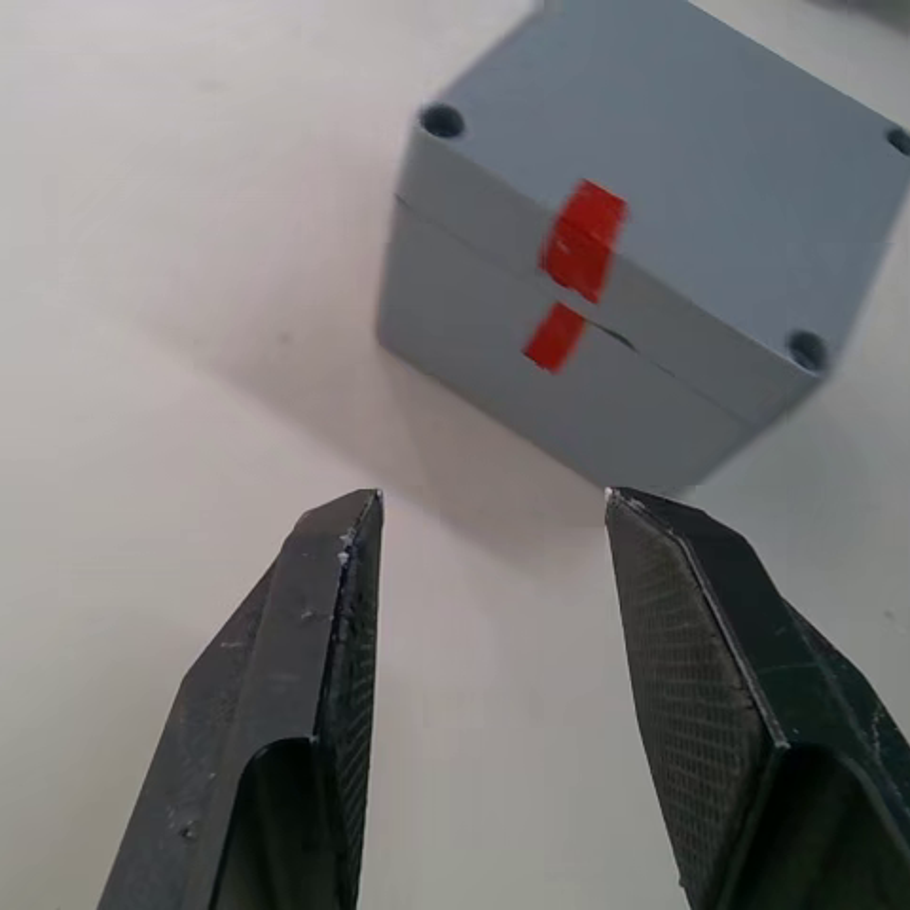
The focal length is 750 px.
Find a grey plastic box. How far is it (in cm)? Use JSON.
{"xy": [577, 391], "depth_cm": 15.4}
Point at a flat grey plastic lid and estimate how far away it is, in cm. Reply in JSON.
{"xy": [660, 179], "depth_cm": 13.2}
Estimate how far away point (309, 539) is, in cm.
7.6
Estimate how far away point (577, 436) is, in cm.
16.4
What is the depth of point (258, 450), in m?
0.164
